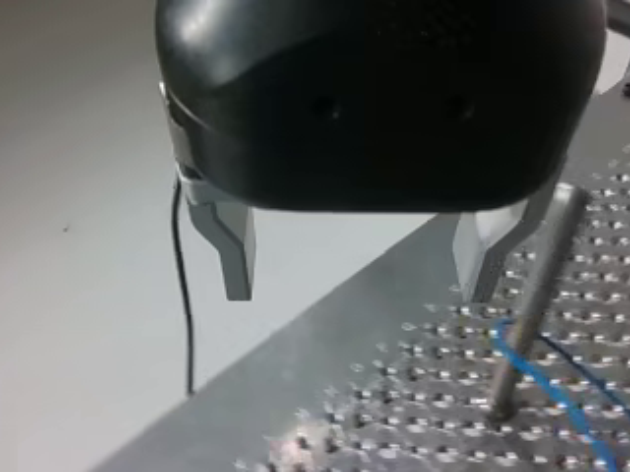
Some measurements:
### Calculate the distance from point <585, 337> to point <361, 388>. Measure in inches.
Roughly 5.1 in.

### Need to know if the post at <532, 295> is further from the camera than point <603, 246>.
No.

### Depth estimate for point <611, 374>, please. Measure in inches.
Roughly 12.5 in.

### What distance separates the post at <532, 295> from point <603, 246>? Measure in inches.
Roughly 6.7 in.

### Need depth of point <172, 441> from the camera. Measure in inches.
Roughly 12.2 in.

